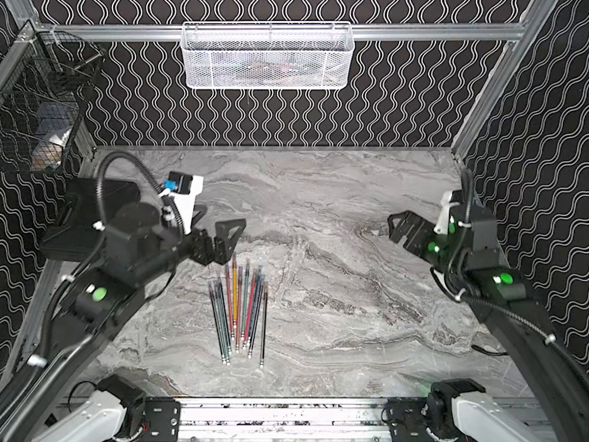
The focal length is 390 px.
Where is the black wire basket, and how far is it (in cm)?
(31, 120), 95.4 cm
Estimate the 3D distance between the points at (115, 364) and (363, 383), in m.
0.527
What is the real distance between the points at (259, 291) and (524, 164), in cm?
72.7
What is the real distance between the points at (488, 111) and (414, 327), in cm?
66.9
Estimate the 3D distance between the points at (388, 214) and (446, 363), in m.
0.392
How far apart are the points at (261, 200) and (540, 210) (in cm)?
67.8
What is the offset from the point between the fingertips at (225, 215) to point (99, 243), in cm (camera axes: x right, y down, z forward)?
-15.4, 2.7, -17.7
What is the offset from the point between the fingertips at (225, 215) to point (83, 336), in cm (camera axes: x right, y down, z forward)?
-15.1, 12.9, -23.2
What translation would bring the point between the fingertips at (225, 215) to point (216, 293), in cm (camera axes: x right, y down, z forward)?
-3.9, 20.1, 23.3
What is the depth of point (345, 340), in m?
0.865
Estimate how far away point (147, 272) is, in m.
0.550
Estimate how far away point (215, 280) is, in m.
0.949
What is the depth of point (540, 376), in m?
0.465
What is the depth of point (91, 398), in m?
0.630
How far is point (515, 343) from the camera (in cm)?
49.9
